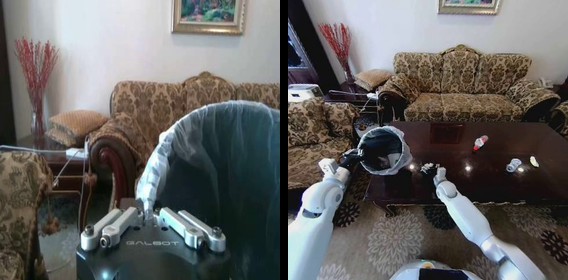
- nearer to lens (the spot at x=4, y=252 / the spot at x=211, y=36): the spot at x=4, y=252
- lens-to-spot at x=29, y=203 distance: 0.80 metres
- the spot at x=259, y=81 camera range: 2.28 metres
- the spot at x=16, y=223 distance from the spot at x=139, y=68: 1.73 metres
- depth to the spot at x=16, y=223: 0.77 metres
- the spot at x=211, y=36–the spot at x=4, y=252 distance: 2.34 metres
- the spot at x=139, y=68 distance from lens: 2.17 metres
